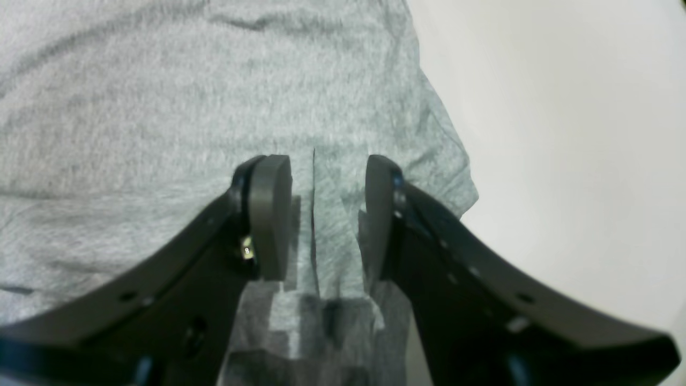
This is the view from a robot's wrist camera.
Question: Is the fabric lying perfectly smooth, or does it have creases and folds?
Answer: It has creases and folds, including a raised ridge near the middle.

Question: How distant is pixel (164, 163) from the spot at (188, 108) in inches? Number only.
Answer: 1.7

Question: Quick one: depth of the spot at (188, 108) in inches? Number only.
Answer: 8.0

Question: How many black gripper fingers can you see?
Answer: There are two black gripper fingers.

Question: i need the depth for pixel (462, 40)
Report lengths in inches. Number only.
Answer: 8.4

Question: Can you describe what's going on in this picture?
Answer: A black two-fingered gripper reaches in from the bottom of the view over a piece of grey fabric with folds in it. The fabric lies on a plain, pale surface, which shows on the right side.

